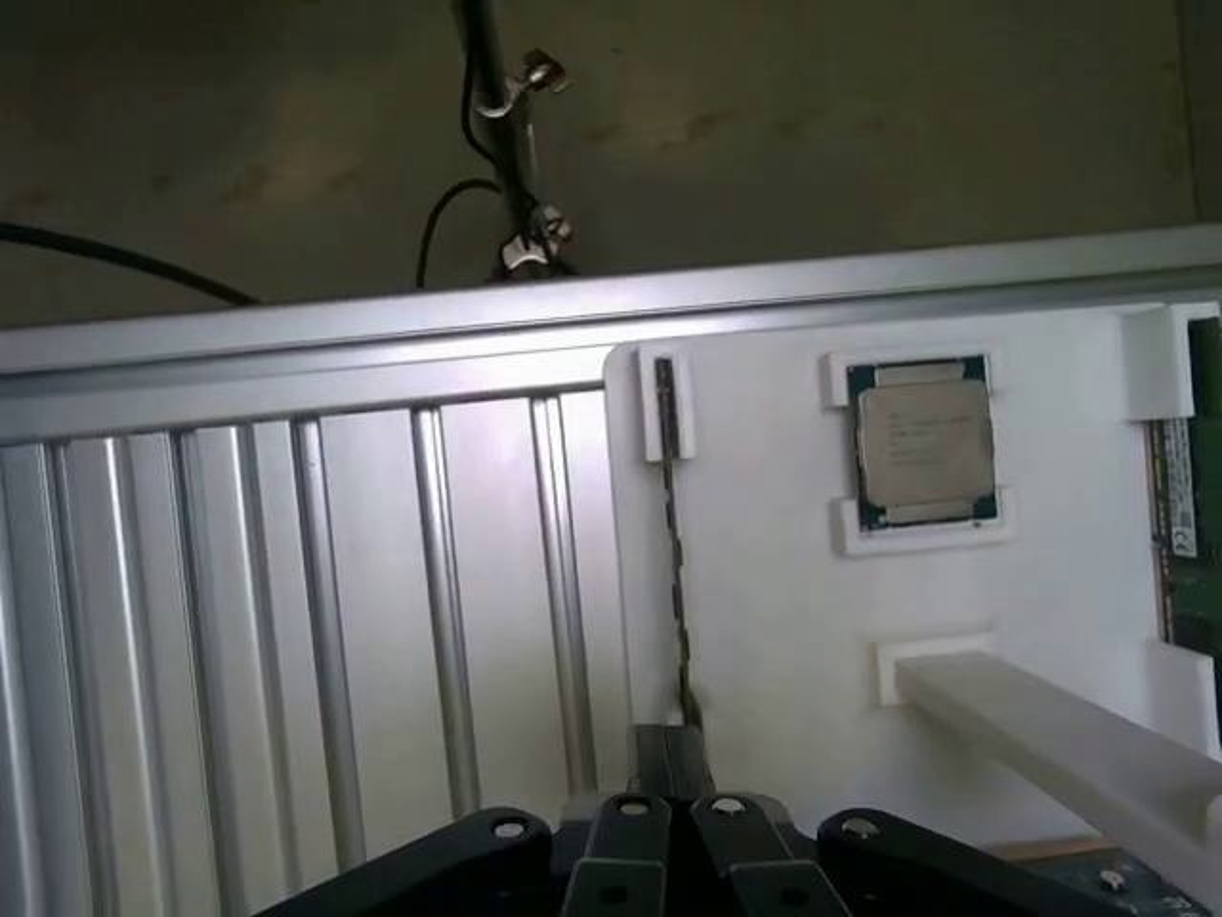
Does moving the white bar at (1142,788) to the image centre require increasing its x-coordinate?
no
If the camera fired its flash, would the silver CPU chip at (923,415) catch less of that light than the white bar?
yes
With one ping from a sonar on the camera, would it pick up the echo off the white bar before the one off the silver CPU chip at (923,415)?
yes
